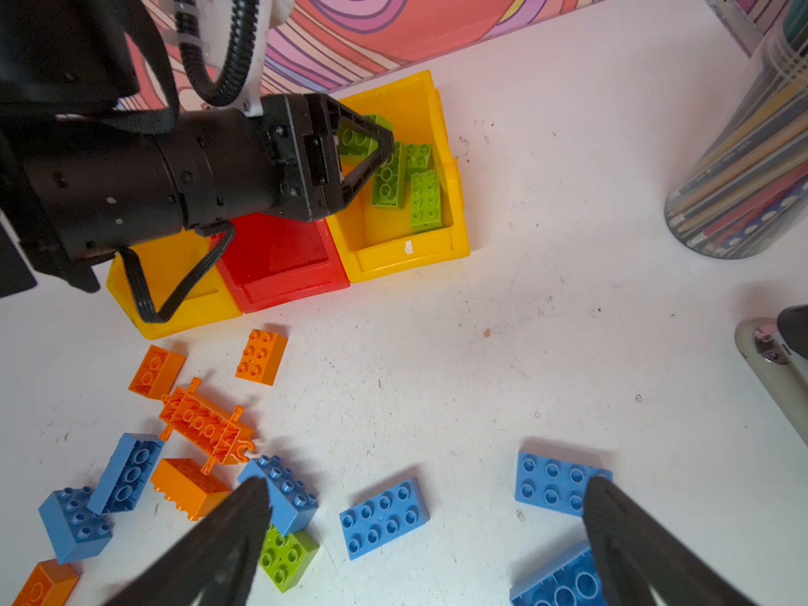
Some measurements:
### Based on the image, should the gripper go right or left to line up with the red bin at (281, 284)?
left

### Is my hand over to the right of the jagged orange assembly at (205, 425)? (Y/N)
Y

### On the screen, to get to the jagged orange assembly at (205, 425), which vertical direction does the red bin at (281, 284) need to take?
down

